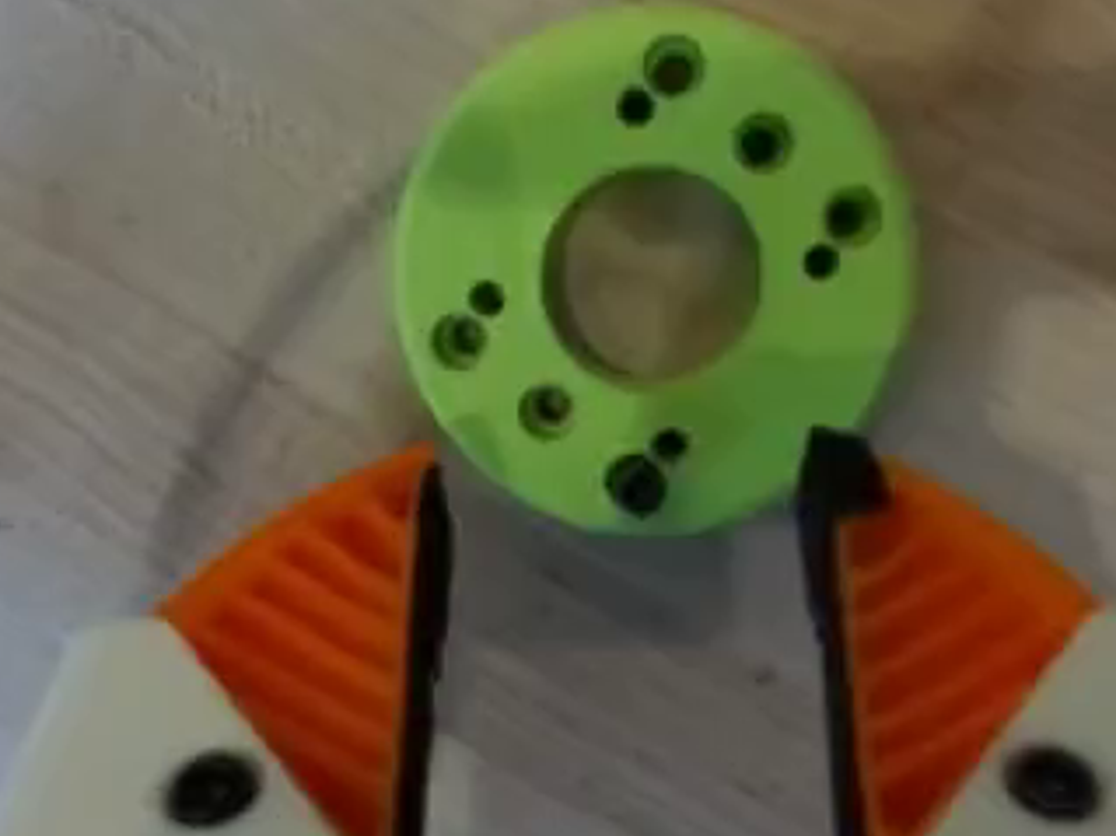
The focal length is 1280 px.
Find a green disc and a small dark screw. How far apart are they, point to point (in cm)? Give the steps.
Green disc: pixel (652, 89), depth ≈ 20.9 cm
Small dark screw: pixel (218, 781), depth ≈ 14.8 cm
Offset in the image plane ≈ 11.2 cm
Depth offset = 20.9 - 14.8 = 6.1 cm
Straight-line distance = √(offset in the image plane² + depth offset²) = √(11.2² + 6.1²) = 12.8 cm
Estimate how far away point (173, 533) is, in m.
0.244
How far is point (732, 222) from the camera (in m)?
0.227
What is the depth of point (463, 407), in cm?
21.9
